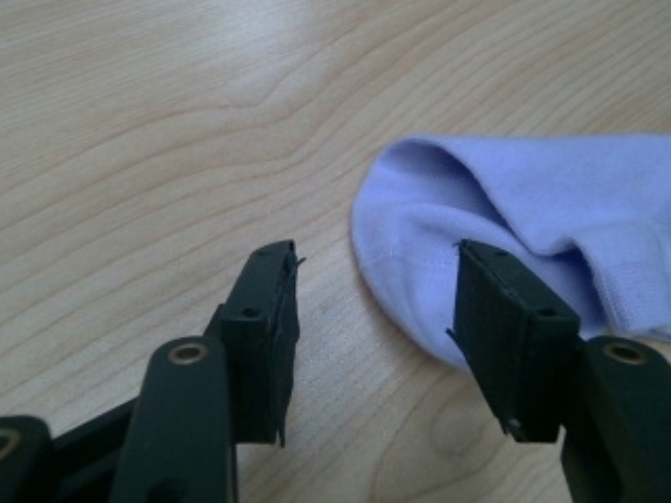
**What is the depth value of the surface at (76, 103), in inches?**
5.9 inches, roughly.

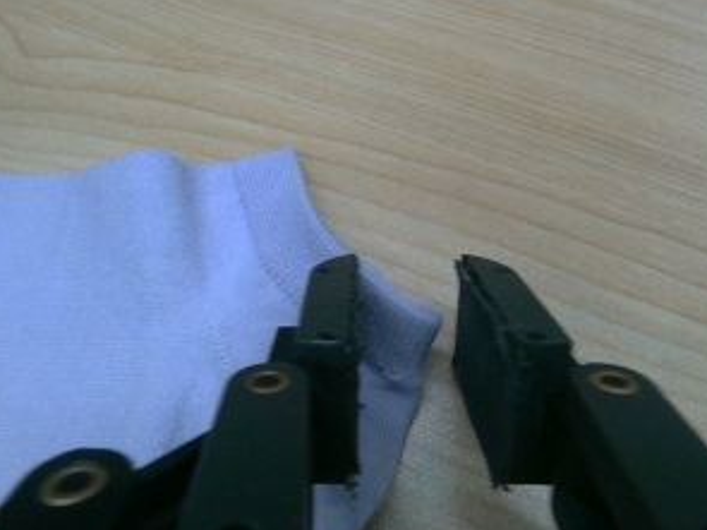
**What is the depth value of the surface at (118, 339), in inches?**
3.9 inches, roughly.

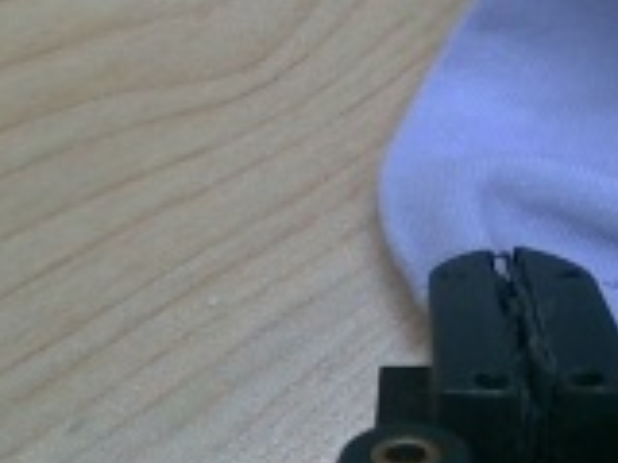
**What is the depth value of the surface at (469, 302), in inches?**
3.5 inches, roughly.

